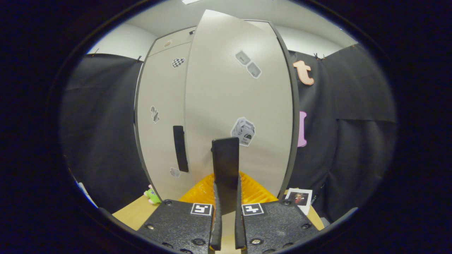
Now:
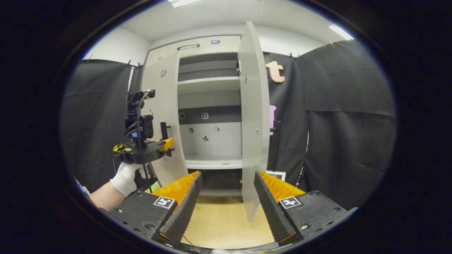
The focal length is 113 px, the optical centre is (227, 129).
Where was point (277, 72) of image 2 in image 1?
[305, 73]
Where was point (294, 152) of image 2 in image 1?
[319, 165]
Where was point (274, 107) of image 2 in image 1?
[304, 113]
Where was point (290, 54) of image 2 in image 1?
[315, 55]
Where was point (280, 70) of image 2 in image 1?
[308, 71]
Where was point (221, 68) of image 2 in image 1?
hidden
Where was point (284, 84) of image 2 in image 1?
[314, 87]
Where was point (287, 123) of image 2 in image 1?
[316, 132]
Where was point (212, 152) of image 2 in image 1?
hidden
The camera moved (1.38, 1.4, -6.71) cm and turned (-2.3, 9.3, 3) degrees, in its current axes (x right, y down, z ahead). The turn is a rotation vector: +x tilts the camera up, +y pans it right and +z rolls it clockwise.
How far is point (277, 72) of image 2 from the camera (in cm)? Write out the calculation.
In image 1: (305, 73)
Lens distortion: too large to triangulate
Estimated depth ~ 39.8 cm
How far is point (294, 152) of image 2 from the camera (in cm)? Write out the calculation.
In image 1: (319, 165)
Lens distortion: too large to triangulate
Estimated depth ~ 45.4 cm
